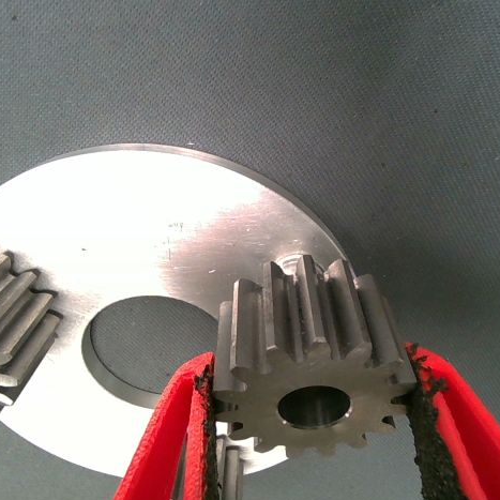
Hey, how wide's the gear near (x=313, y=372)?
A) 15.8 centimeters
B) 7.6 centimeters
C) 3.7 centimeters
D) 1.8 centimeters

C) 3.7 centimeters

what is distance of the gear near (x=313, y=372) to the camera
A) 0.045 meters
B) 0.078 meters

B) 0.078 meters

